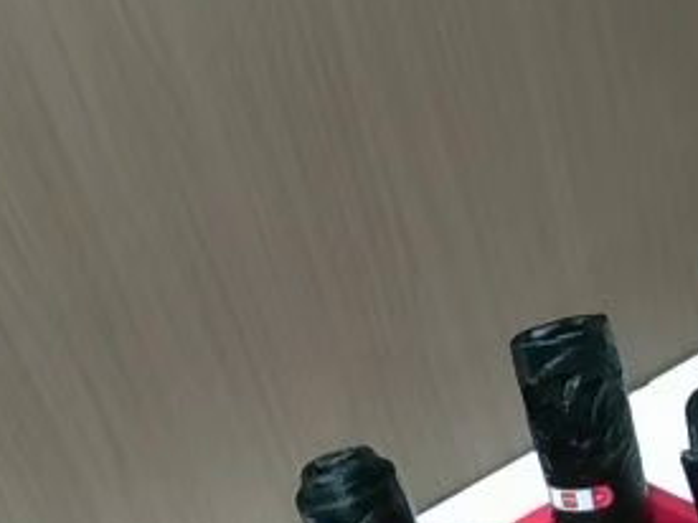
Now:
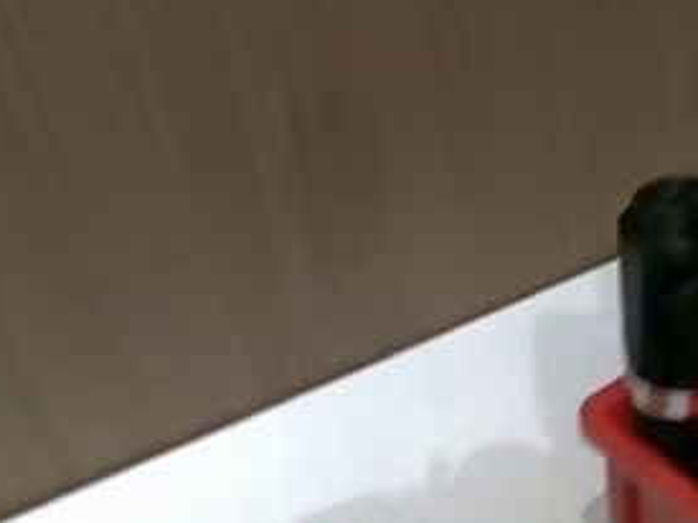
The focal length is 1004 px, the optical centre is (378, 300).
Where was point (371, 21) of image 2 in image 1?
[163, 339]
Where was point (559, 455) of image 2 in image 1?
out of view
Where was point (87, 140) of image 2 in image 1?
out of view
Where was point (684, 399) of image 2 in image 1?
out of view
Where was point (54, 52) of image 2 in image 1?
out of view
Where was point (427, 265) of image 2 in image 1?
out of view
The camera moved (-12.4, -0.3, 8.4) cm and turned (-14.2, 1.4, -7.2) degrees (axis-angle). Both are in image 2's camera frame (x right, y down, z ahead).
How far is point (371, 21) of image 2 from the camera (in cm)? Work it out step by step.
In image 1: (163, 339)
Lens distortion: small
Corrected for the turn = (163, 339) rotated by (14.2, -1.4, 7.2) degrees = (144, 57)
Shift in x = 144 − 371 = -227 px
Pixels from centre = 144 − 378 = -234 px
Depth = (focal length × move right − pixels from centre × move ahead) ÷ shift = (1004 × (-12.4) − (-234) × 8.4) ÷ (-227) = (-12449.6 − (-1965.6)) ÷ (-227) = -10484 ÷ (-227) = 46.2 cm
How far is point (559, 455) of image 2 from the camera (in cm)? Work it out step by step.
In image 1: out of view, so can't triangulate
Estimated depth ≈ 47.2 cm
